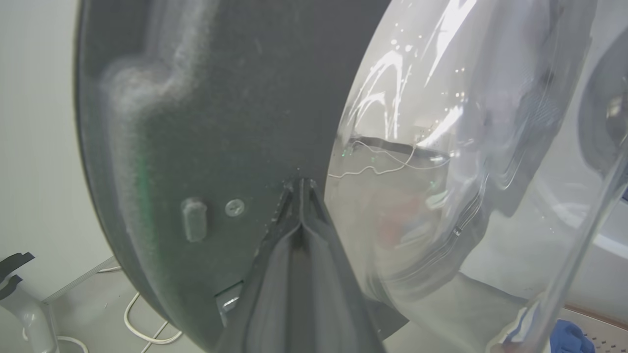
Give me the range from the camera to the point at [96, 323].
Its depth is about 58.2 cm.
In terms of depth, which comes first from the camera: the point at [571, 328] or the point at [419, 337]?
The nearer one is the point at [571, 328].
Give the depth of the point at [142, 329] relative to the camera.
57.2 cm, roughly.
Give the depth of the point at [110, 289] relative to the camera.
Roughly 67.4 cm.
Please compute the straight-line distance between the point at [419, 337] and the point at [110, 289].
About 84.0 cm, straight-line.
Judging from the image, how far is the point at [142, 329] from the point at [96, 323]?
Roughly 13.3 cm.
